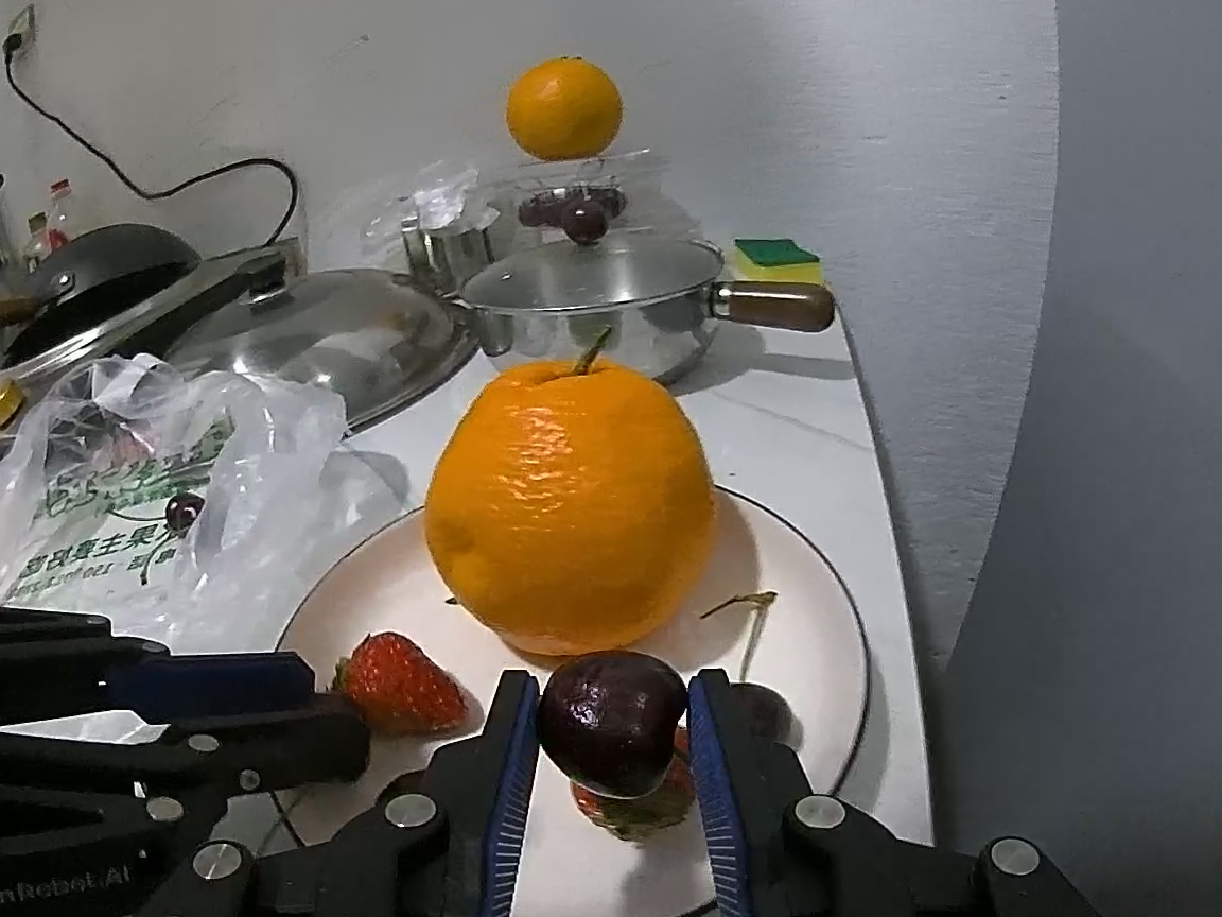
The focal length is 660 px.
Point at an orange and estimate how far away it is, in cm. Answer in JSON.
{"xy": [570, 499], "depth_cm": 17.2}
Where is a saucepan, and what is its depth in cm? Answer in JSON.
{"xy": [659, 298], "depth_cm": 34.3}
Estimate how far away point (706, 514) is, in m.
0.195
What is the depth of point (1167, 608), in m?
0.240
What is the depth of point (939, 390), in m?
0.655
